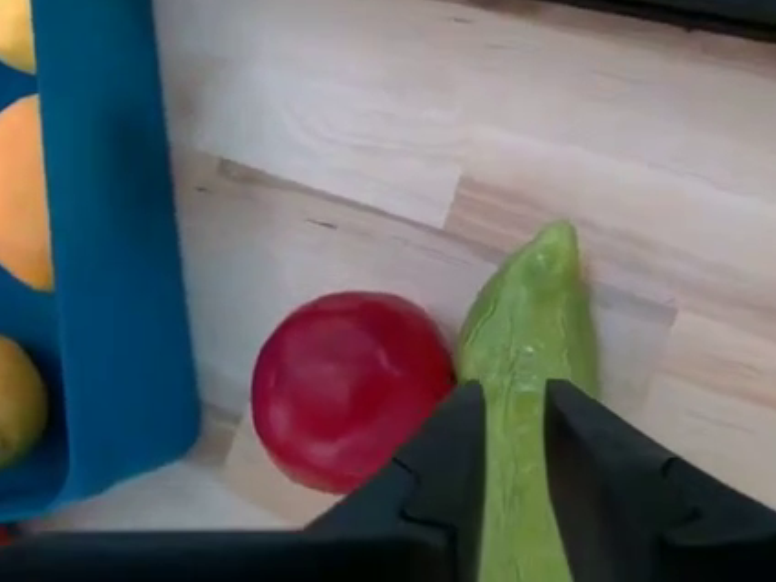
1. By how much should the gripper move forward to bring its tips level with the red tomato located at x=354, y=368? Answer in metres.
Still 0.068 m.
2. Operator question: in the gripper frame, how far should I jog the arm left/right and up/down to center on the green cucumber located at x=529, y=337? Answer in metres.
Move the gripper 0.014 m to the right and 0.020 m down.
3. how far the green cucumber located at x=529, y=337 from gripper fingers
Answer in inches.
The green cucumber located at x=529, y=337 is 3.2 in away.
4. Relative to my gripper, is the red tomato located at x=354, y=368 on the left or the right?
It's left for the red tomato located at x=354, y=368.
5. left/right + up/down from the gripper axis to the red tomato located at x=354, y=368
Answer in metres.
The sideways and vertical offset from the gripper's axis to the red tomato located at x=354, y=368 is 0.041 m to the left and 0.026 m down.
